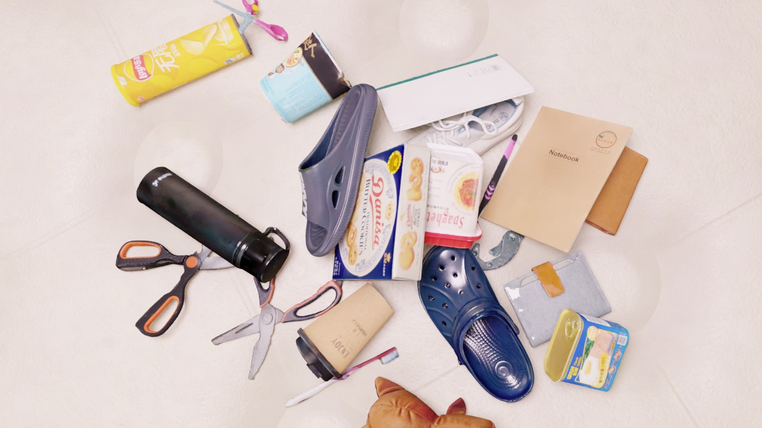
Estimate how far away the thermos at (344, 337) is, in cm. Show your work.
Edges: (307, 365), (392, 307)
Real size across the line of sight ≈ 15.0 cm
Apparent size = √((392 - 307)² + (365 - 307)²) = 103 px
Focal length ≈ 550 px
Depth = focal length · real size / apparent size = 550 · 15.0 / 103 = 80.1 cm
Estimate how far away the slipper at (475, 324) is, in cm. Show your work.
Edges: (429, 249), (520, 399)
Real size across the line of sight ≈ 25.2 cm
Apparent size = √((520 - 429)² + (399 - 249)²) = 175 px
Depth = focal length · real size / apparent size = 550 · 25.2 / 175 = 79.2 cm
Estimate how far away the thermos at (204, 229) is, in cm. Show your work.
Edges: (141, 180), (283, 264)
Real size across the line of sight ≈ 25.4 cm
Apparent size = √((283 - 141)² + (264 - 180)²) = 165 px
Depth = focal length · real size / apparent size = 550 · 25.4 / 165 = 84.7 cm
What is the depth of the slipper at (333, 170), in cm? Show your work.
Edges: (353, 86), (314, 256)
Real size across the line of sight ≈ 25.9 cm
Apparent size = √((353 - 314)² + (256 - 86)²) = 174 px
Depth = focal length · real size / apparent size = 550 · 25.9 / 174 = 81.9 cm
